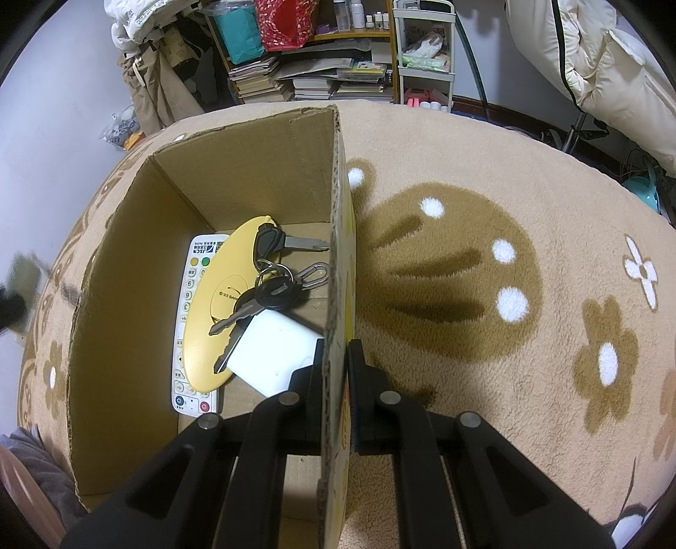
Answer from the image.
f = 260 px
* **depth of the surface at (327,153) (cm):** 15.0
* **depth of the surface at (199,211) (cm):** 20.2
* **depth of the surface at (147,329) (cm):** 14.9
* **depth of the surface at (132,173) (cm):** 35.2
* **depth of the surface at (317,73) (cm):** 78.2
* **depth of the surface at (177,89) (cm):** 74.3
